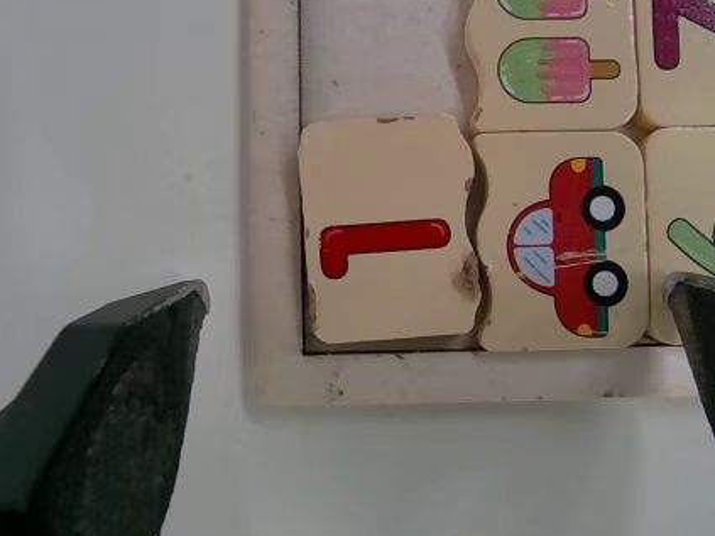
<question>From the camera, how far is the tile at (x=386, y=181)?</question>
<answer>4.2 in</answer>
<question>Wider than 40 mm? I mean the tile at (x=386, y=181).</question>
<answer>no</answer>
